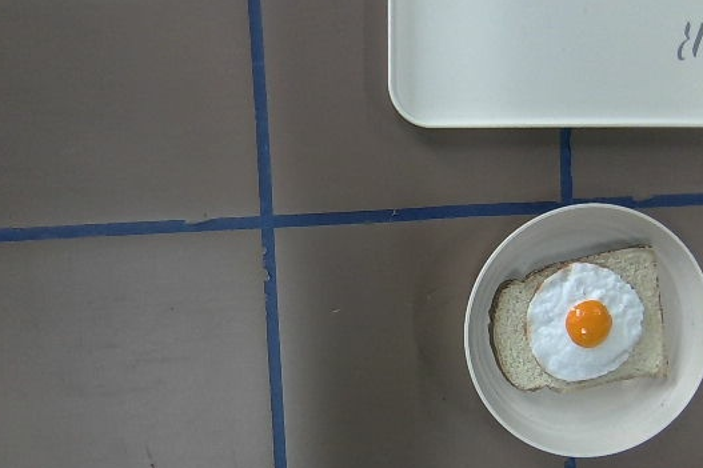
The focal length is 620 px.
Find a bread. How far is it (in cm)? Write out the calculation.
Position in the image: (632, 263)
Edge pixels: (490, 336), (661, 309)
Size in the image = √((661 - 490)² + (336 - 309)²) = 173 px
Real size ≈ 13.8 cm
Depth = focal length · real size / size in the image = 620 · 13.8 / 173 = 49.5 cm
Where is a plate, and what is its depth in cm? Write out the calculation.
Position in the image: (606, 419)
Edge pixels: (588, 204), (588, 456)
Size in the image = 456 - 204 = 252 px
Real size ≈ 19.8 cm
Depth = focal length · real size / size in the image = 620 · 19.8 / 252 = 48.7 cm
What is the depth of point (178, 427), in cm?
49.9
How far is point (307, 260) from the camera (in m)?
0.492
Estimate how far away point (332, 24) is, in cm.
47.7
